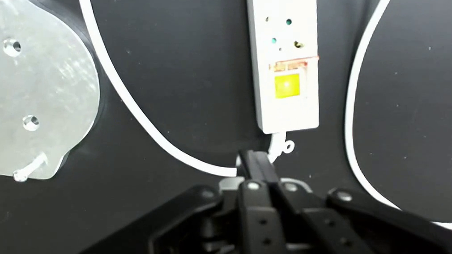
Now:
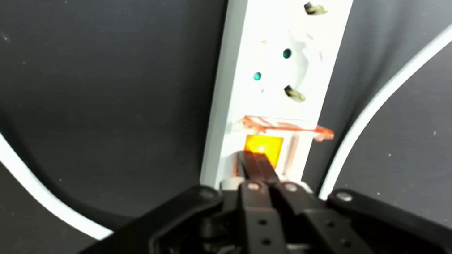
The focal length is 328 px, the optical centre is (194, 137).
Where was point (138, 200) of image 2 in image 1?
[218, 137]
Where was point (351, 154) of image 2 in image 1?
[364, 75]
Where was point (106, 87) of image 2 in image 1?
[185, 66]
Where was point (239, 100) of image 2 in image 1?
[262, 48]
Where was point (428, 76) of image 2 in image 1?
[407, 3]
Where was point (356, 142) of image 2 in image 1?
[365, 65]
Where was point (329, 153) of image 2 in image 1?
[346, 77]
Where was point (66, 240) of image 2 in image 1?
[178, 173]
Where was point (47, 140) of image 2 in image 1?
[157, 107]
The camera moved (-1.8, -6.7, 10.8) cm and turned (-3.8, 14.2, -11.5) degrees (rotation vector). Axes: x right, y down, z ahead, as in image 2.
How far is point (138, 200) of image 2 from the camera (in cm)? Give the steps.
Same point in image 1: (218, 137)
Lens distortion: small
With the camera's turn undone = (218, 137) rotated by (3.8, -14.2, 11.5) degrees = (138, 112)
Parallax in y = 112 - 200 = -88 px
Pixels from centre = 112 - 137 = -25 px
Depth = (focal length × move down - pixels from centre × move ahead) / parallax = (328 × (-6.7) - (-25) × 10.8) / (-88) = (-2197.6 - (-270)) / (-88) = -1927.6 / (-88) = 21.9 cm
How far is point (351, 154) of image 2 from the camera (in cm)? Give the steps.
Same point in image 1: (364, 75)
Lens distortion: small
With the camera's turn undone = (364, 75) rotated by (3.8, -14.2, 11.5) degrees = (283, 84)
Parallax in y = 84 - 154 = -70 px
Pixels from centre = 84 - 137 = -53 px
Depth = (focal length × move down - pixels from centre × move ahead) / parallax = (328 × (-6.7) - (-53) × 10.8) / (-70) = (-2197.6 - (-572.4)) / (-70) = -1625.2 / (-70) = 23.2 cm
